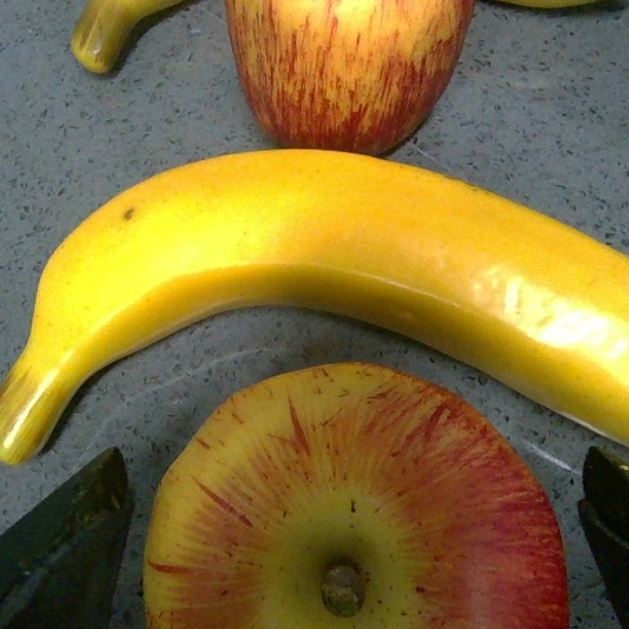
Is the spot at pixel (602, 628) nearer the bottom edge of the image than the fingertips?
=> Yes.
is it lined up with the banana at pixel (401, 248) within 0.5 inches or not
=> No.
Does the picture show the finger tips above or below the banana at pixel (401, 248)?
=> Below.
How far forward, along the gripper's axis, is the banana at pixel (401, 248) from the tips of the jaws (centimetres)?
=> Approximately 4.2 centimetres.
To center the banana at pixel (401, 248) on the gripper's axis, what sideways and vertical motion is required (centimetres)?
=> Right: 1.5 centimetres, up: 2.5 centimetres.
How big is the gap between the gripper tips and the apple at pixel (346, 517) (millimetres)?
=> Approximately 21 millimetres.
